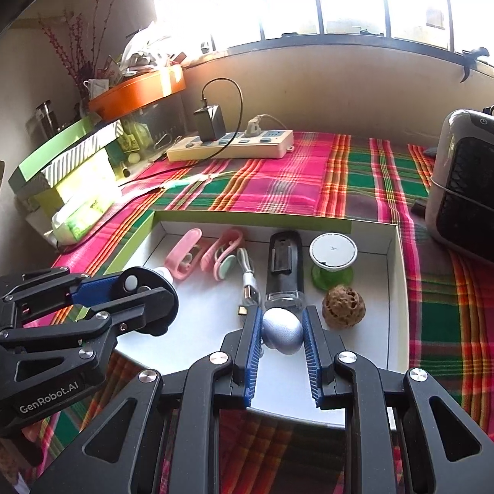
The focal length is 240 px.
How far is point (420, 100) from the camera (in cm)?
33.9
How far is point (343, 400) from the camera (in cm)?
6.6
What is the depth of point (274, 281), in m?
0.165
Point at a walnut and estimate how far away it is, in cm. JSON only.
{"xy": [342, 305], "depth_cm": 13.9}
